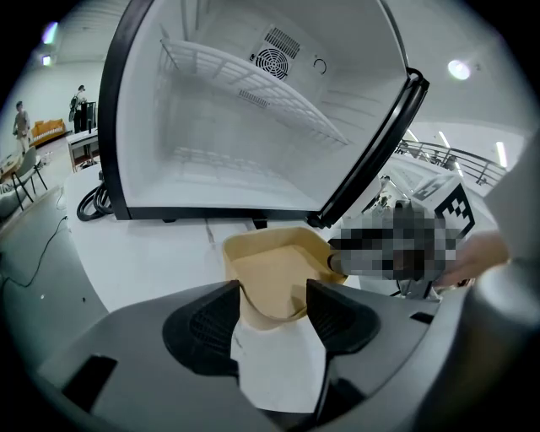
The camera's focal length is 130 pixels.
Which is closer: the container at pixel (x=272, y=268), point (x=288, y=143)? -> The container at pixel (x=272, y=268).
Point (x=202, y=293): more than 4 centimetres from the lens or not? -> Yep.
